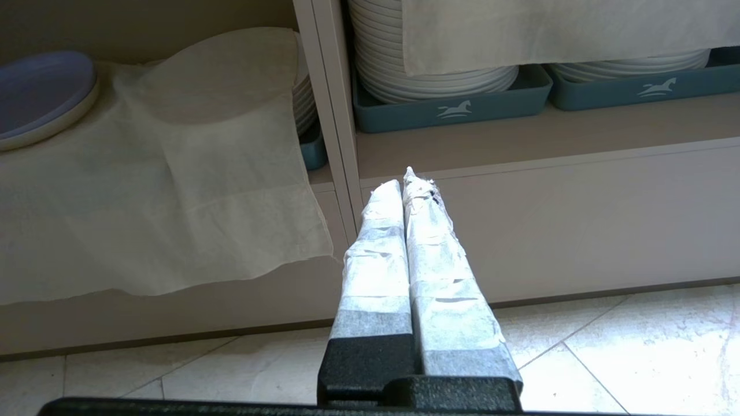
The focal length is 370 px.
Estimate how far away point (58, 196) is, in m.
0.431
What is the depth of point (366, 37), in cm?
46.9
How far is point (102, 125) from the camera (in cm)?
46.5
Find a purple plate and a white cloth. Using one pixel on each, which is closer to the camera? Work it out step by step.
Purple plate: at (47, 81), depth ≈ 52.5 cm
White cloth: at (158, 203), depth ≈ 43.9 cm
Depths: 43.9 < 52.5
Answer: white cloth
